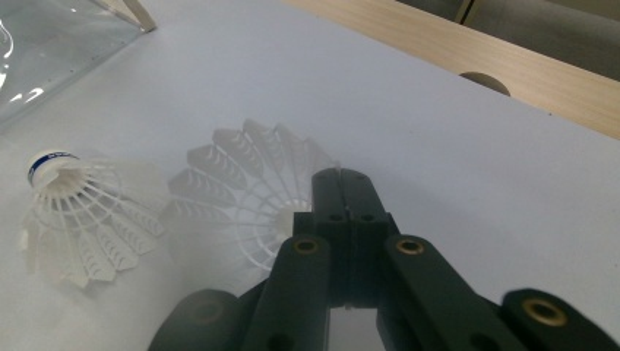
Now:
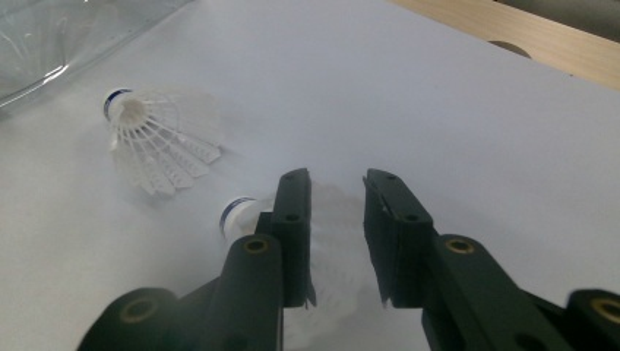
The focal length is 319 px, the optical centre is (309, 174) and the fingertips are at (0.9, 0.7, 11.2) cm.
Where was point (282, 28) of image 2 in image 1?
[242, 66]
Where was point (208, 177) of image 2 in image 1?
[156, 254]
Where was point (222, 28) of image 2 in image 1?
[176, 66]
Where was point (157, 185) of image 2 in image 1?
[92, 270]
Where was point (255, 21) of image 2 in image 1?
[212, 57]
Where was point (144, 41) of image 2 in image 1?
[87, 84]
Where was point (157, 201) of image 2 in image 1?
[93, 288]
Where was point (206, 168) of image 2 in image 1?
[154, 242]
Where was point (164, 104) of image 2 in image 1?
[103, 169]
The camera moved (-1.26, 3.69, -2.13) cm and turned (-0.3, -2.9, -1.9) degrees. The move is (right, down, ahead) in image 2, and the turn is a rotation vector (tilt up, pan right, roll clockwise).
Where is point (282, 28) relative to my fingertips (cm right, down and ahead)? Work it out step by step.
Match in image 1: (242, 66)
Lens distortion: small
Without the rotation = (242, 66) rotated by (0.3, 2.9, 1.9) degrees = (262, 63)
Disparity in y = 63 - 28 = 35 px
Pixels from centre = 63 - 174 = -111 px
Depth = (focal length * move down - pixels from centre * move ahead) / disparity = (319 * 3.69 - (-111) * (-2.13)) / 35 = (1177.11 - 236.43) / 35 = 940.68 / 35 = 26.9 cm
Right of the camera = (x - centre x) * depth / focal length = (282 - 309) * 26.9 / 319 = -2.3 cm
Down from the camera = (y - centre y) * depth / focal length = (28 - 174) * 26.9 / 319 = -12.3 cm
Offset = (right, down, depth) - fingertips = (-2.3, -12.3, 26.9) - (0.9, 0.7, 11.2) = (-3.2, -13.0, 15.7) cm
Would the fingertips close on that exact spot? no
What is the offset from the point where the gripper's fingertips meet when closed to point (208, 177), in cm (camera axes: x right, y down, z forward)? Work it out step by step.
Match in image 1: (156, 254)
Lens distortion: small
Without the rotation = (156, 254) rotated by (0.3, 2.9, 1.9) degrees = (173, 246)
Disparity in y = 246 - 177 = 69 px
Pixels from centre = 246 - 174 = 72 px
Depth = (focal length * move down - pixels from centre * move ahead) / disparity = (319 * 3.69 - 72 * (-2.13)) / 69 = (1177.11 - (-153.36)) / 69 = 1330.47 / 69 = 19.3 cm
Right of the camera = (x - centre x) * depth / focal length = (208 - 309) * 19.3 / 319 = -6.1 cm
Down from the camera = (y - centre y) * depth / focal length = (177 - 174) * 19.3 / 319 = 0.2 cm
Offset = (right, down, depth) - fingertips = (-6.1, 0.2, 19.3) - (0.9, 0.7, 11.2) = (-7.0, -0.5, 8.1) cm
Would the fingertips close on that exact spot? no
